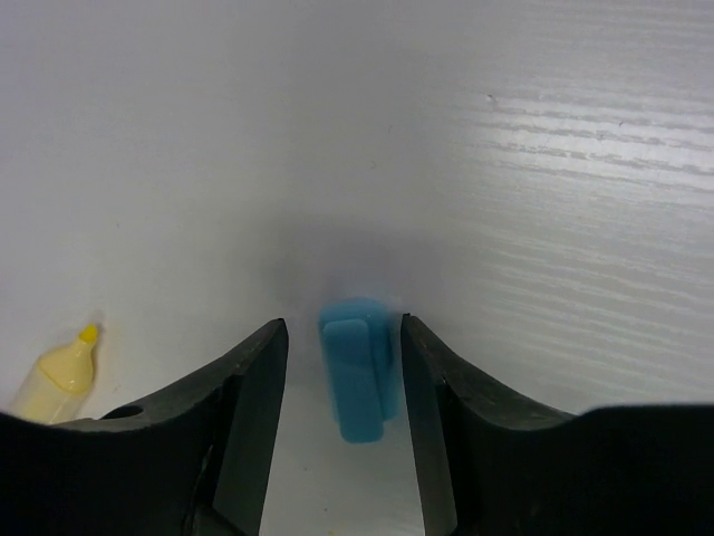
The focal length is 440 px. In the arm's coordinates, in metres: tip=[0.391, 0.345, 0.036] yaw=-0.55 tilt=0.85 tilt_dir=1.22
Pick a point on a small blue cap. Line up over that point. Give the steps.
Small blue cap: at (357, 370)
Where the gripper would land: (343, 328)
Offset right in the picture: about 0.006 m
Offset up in the picture: about -0.013 m
Picture right, in the arm's axes = (cos(yaw), sin(yaw)) = (cos(-0.55), sin(-0.55)) = (0.853, -0.523)
Picture up, in the arm's axes = (-sin(yaw), cos(yaw)) = (0.523, 0.853)
Move = offset right * picture right + offset up * picture up = 0.006 * (0.853, -0.523) + (-0.013) * (0.523, 0.853) = (-0.002, -0.014) m
New position = tip + move = (0.391, 0.345) + (-0.002, -0.014) = (0.389, 0.331) m
Distance to move = sqrt((-0.002)^2 + (-0.014)^2) = 0.014 m
Already lined up (within 0.02 m)? 0.014 < 0.02, so yes
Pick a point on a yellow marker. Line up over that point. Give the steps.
Yellow marker: at (61, 381)
Where the gripper would land: (343, 328)
Offset right in the picture: about -0.115 m
Offset up in the picture: about -0.023 m
Picture right, in the arm's axes = (cos(yaw), sin(yaw)) = (cos(-0.55), sin(-0.55)) = (0.853, -0.523)
Picture up, in the arm's axes = (-sin(yaw), cos(yaw)) = (0.523, 0.853)
Move = offset right * picture right + offset up * picture up = -0.115 * (0.853, -0.523) + (-0.023) * (0.523, 0.853) = (-0.110, 0.041) m
New position = tip + move = (0.391, 0.345) + (-0.110, 0.041) = (0.281, 0.386) m
Distance to move = sqrt((-0.110)^2 + 0.041^2) = 0.117 m
Already lined up (within 0.02 m)? 0.117 >= 0.02, so no
